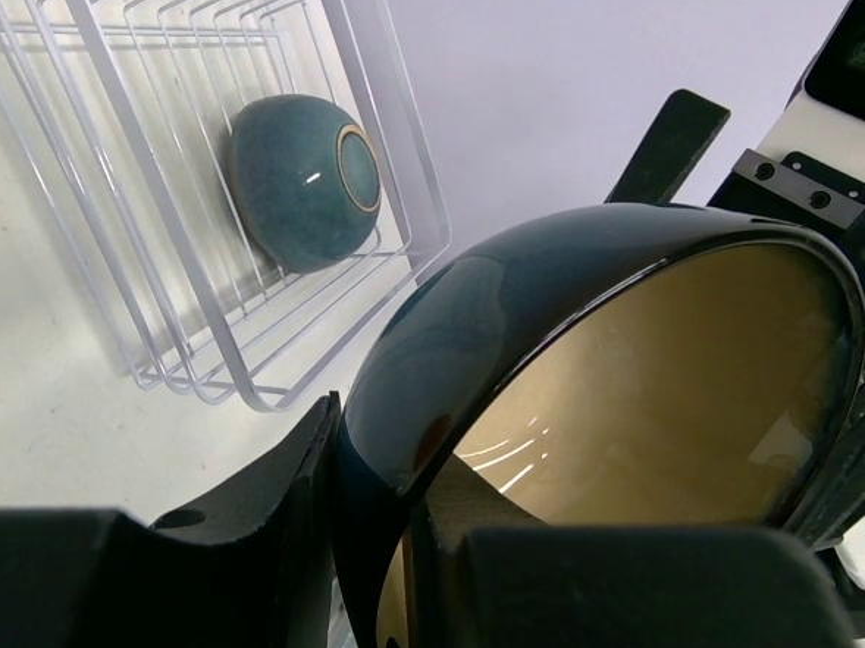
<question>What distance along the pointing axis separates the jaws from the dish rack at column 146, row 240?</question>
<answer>7.7 inches.</answer>
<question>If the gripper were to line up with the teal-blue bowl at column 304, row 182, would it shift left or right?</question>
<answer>Left.</answer>
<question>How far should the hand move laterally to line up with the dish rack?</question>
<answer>Left: 6.0 inches.</answer>
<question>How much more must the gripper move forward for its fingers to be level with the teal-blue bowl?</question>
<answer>10.3 inches.</answer>
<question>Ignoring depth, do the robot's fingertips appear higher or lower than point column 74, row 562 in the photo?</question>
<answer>Higher.</answer>
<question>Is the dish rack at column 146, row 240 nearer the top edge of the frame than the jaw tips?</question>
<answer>Yes.</answer>
